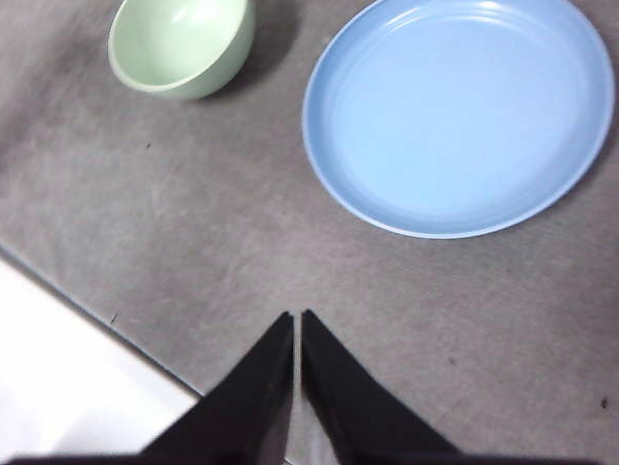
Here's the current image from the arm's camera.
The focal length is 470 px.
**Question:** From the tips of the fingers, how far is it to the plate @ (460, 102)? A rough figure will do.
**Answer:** 27 cm

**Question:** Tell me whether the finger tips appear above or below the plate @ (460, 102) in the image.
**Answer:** below

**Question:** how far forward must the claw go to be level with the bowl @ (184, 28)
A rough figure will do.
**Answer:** 38 cm

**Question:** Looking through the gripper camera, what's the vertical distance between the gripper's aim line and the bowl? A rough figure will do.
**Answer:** up by 7 cm

